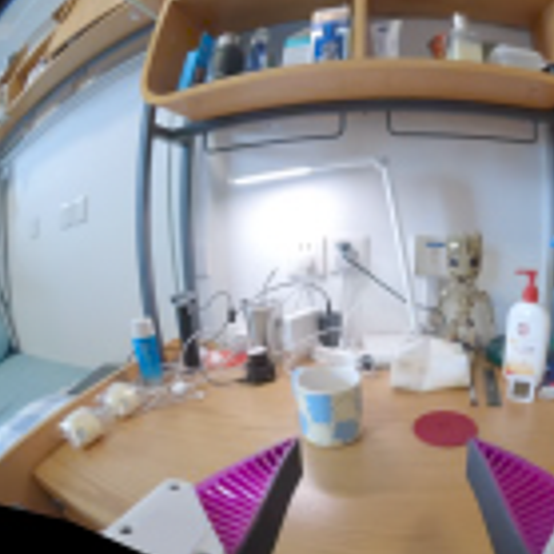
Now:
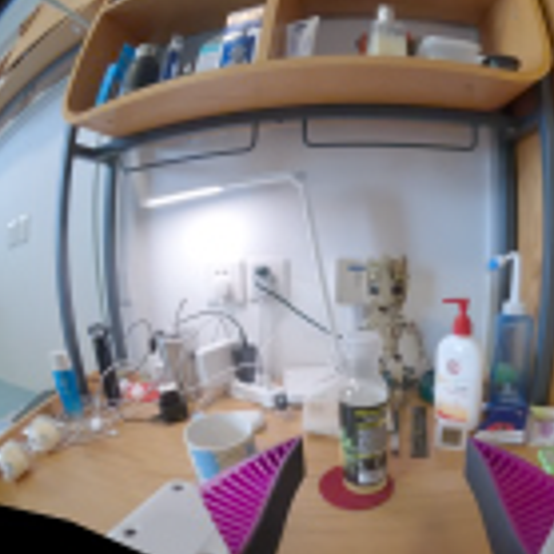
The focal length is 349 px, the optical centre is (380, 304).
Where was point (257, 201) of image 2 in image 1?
[338, 183]
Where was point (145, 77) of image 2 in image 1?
[231, 65]
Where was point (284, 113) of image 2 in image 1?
[369, 105]
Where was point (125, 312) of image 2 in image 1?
[202, 285]
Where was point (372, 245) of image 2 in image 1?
[446, 224]
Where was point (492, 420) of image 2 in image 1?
[553, 378]
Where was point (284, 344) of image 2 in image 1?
[363, 314]
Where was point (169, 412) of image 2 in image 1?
[258, 373]
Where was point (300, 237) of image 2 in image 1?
[380, 216]
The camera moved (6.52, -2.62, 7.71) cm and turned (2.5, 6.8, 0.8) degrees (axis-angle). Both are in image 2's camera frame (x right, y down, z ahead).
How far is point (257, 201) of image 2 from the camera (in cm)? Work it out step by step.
Same point in image 1: (338, 183)
Lens distortion: too large to triangulate
Depth: about 63.5 cm
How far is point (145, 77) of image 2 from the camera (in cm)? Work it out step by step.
Same point in image 1: (231, 65)
Lens distortion: too large to triangulate
Depth: about 36.8 cm
